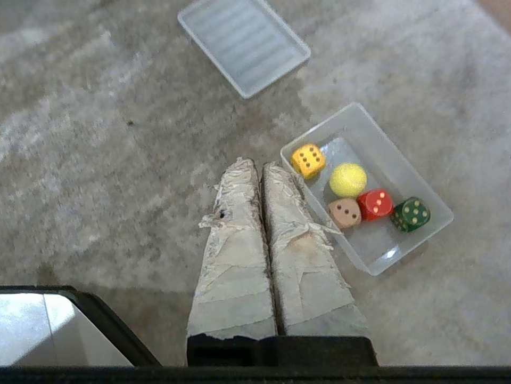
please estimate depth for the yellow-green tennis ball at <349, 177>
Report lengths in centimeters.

61.0 cm

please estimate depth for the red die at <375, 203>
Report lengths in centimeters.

60.2 cm

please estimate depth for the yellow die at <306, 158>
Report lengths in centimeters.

62.8 cm

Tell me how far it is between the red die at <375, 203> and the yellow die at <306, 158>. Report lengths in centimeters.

14.4 cm

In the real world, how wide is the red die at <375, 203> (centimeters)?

5.6 cm

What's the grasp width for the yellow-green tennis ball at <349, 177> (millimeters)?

63 mm

